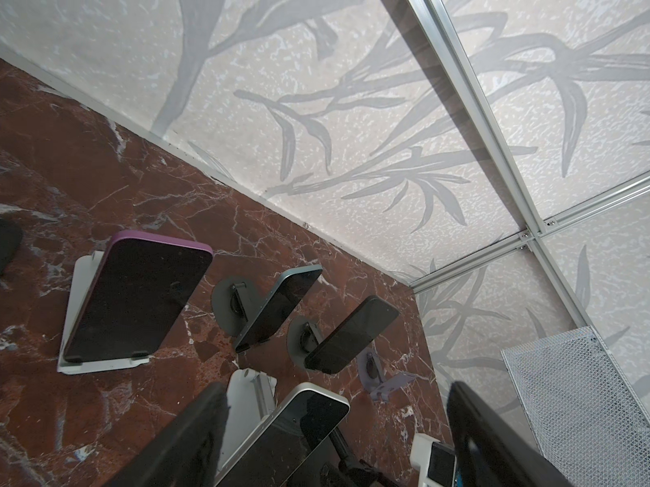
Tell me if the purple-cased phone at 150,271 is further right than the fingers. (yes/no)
No
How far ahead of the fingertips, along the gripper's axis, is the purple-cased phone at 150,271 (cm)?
12.1 centimetres
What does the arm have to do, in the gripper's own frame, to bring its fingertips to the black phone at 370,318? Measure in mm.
50 millimetres right, then 179 millimetres down, then 243 millimetres forward
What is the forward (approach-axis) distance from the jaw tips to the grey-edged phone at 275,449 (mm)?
94 millimetres
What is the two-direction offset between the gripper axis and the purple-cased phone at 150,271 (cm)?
14.3 centimetres left, then 2.6 centimetres down
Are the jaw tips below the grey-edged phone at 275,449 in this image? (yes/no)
No
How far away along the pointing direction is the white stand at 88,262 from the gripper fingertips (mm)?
186 millimetres
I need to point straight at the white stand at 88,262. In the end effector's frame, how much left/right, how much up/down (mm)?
255 millimetres left, then 56 millimetres down
